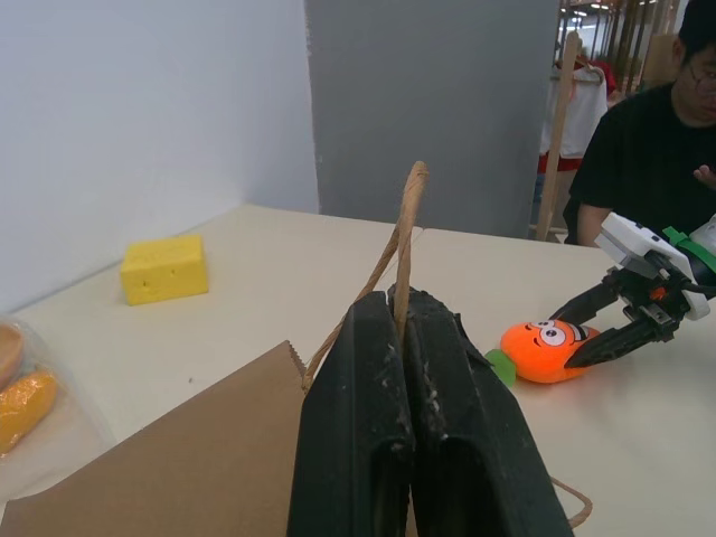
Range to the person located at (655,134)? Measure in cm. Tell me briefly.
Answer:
Relative to the camera, the person located at (655,134) sits at a depth of 88.5 cm.
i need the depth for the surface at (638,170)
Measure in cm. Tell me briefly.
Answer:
The camera is separated from the surface at (638,170) by 89.8 cm.
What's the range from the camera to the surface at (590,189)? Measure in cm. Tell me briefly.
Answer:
The surface at (590,189) sits 93.5 cm from the camera.
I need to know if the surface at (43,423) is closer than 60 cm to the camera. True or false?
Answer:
true
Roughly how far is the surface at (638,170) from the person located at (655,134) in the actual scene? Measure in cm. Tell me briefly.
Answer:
The Euclidean distance from the surface at (638,170) to the person located at (655,134) measures 7.5 cm.
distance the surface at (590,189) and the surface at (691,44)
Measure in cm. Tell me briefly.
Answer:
The 3D distance between the surface at (590,189) and the surface at (691,44) comes to 30.4 cm.
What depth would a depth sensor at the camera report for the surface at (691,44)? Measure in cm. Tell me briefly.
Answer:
From the viewpoint of this photo, the surface at (691,44) is 82.0 cm away.
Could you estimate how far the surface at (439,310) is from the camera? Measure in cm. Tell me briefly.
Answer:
Along the camera's viewing axis, the surface at (439,310) is 7.9 cm out.
